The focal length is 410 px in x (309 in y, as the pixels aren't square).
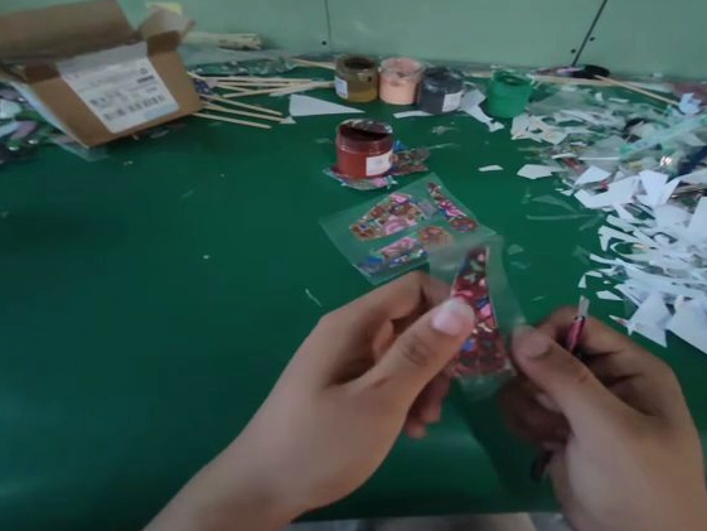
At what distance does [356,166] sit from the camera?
38.1 cm

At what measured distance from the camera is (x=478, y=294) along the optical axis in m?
0.156

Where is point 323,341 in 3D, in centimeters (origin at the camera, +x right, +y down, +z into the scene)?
(-1.0, 3.8, 16.3)

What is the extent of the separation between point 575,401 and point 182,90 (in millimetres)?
490

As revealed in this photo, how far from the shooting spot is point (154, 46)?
0.384 metres

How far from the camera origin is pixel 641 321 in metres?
0.282

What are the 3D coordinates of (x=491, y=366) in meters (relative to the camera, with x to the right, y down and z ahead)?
(0.057, 0.054, 0.169)

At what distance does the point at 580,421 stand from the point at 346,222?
0.255 m

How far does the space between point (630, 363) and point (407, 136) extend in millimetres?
375

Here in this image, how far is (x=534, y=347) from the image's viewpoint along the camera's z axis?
159 millimetres

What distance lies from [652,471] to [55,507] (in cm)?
35.4

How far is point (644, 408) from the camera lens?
0.148m

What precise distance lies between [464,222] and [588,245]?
0.110 meters

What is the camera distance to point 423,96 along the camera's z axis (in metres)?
0.457

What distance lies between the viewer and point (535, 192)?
374mm

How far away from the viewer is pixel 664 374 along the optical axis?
15.6 centimetres

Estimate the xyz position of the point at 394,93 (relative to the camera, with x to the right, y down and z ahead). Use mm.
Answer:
(51, -281, 477)
